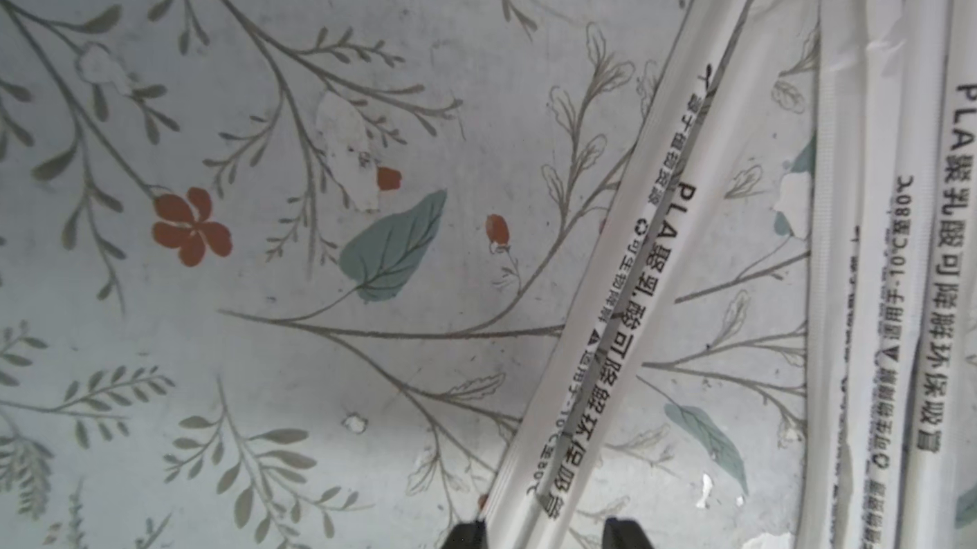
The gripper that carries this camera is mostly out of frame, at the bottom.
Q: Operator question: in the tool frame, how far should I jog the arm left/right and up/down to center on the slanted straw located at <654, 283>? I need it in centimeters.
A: 2.5 cm to the right / 3.4 cm up
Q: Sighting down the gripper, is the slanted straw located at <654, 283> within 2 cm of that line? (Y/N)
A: N
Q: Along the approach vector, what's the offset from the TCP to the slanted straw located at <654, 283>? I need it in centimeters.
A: approx. 4.4 cm
